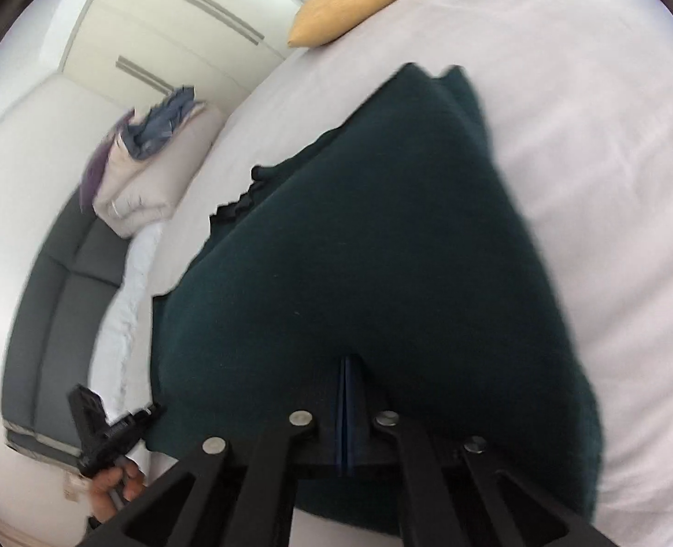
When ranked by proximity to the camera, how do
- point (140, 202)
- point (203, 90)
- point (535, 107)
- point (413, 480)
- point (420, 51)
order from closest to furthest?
1. point (413, 480)
2. point (535, 107)
3. point (420, 51)
4. point (140, 202)
5. point (203, 90)

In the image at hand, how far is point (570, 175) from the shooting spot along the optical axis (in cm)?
7.3

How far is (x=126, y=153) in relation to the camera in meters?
0.845

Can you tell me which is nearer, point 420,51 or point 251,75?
point 420,51

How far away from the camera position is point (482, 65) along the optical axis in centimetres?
12.8

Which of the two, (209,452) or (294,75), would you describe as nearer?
(209,452)

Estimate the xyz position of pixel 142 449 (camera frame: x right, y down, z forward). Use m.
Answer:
(-0.318, 0.278, 0.314)

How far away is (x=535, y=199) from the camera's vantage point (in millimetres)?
82

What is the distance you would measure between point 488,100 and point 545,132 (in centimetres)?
4.5

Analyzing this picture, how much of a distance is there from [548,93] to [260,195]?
0.255 meters

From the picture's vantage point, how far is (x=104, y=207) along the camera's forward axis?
1.067m

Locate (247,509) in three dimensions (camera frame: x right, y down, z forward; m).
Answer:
(-0.019, 0.048, 0.042)

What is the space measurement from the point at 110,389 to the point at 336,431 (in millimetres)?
1088

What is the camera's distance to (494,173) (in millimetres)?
97

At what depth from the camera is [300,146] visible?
10.68 inches

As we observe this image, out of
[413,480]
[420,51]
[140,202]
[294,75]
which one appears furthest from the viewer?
[140,202]

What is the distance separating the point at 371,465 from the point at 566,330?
6.7cm

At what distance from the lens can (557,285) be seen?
0.068 metres

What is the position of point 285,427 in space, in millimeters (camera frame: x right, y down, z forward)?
(-15, 43, 71)

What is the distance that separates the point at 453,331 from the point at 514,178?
65 mm

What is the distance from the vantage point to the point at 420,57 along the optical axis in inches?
7.44

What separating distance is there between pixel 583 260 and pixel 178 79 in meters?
2.634
